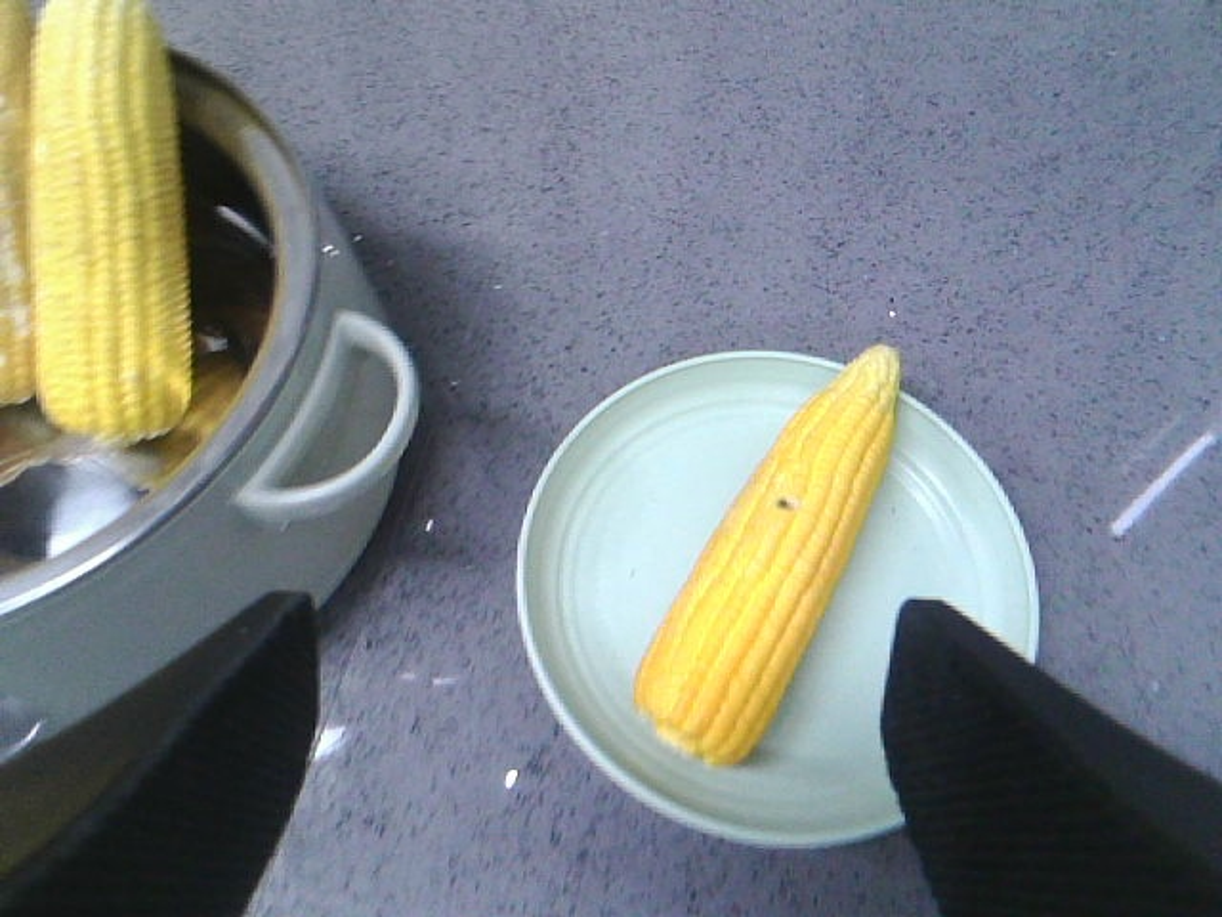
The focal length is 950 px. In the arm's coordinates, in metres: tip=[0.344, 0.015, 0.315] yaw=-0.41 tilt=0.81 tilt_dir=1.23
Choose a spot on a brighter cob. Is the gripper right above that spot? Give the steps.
Brighter cob: pixel (715, 673)
Going straight down, the gripper lands at: (643, 797)
Gap right in the image ≈ 0.024 m
Gap up in the image ≈ 0.038 m
Image right, in the arm's axes = (cos(yaw), sin(yaw)) = (cos(-0.41), sin(-0.41)) = (0.917, -0.399)
Image up, in the arm's axes = (-sin(yaw), cos(yaw)) = (0.399, 0.917)
Move = gap right × image right + gap up × image up = 0.024 × (0.917, -0.399) + 0.038 × (0.399, 0.917) = (0.037, 0.025) m
Target = tip + move = (0.344, 0.015) + (0.037, 0.025) = (0.381, 0.040) m
Length of the move = √(0.037² + 0.025²) = 0.045 m
Lined up (within 0.02 m)? 0.045 ≥ 0.02, so no
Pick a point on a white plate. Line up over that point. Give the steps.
White plate: pixel (634, 491)
Going straight down, the gripper lands at: (643, 797)
Gap right in the image ≈ -0.004 m
Gap up in the image ≈ 0.120 m
Image right, in the arm's axes = (cos(yaw), sin(yaw)) = (cos(-0.41), sin(-0.41)) = (0.917, -0.399)
Image up, in the arm's axes = (-sin(yaw), cos(yaw)) = (0.399, 0.917)
Move = gap right × image right + gap up × image up = -0.004 × (0.917, -0.399) + 0.120 × (0.399, 0.917) = (0.044, 0.112) m
Target = tip + move = (0.344, 0.015) + (0.044, 0.112) = (0.388, 0.127) m
Length of the move = √(0.044² + 0.112²) = 0.120 m
Lined up already (within 0.02 m)? 0.120 ≥ 0.02, so no
